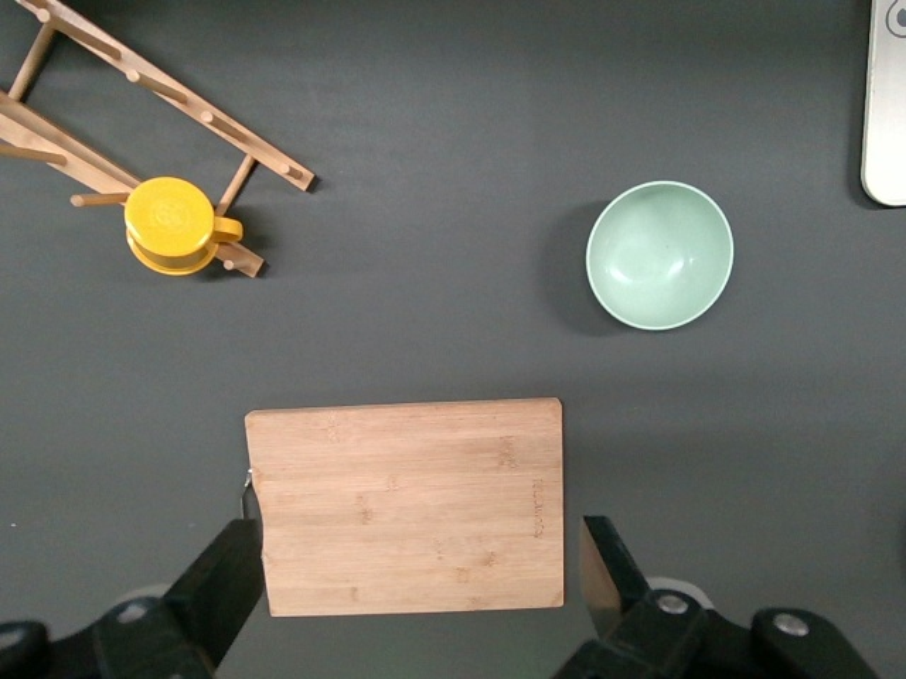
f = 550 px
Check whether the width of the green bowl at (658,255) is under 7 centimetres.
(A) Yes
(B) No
(B) No
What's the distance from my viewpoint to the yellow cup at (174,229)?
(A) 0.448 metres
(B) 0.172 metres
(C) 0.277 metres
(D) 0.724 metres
(A) 0.448 metres
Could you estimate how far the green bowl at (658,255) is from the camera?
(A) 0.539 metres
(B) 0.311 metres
(A) 0.539 metres
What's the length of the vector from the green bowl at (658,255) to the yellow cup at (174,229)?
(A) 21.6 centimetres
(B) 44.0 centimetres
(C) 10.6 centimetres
(B) 44.0 centimetres
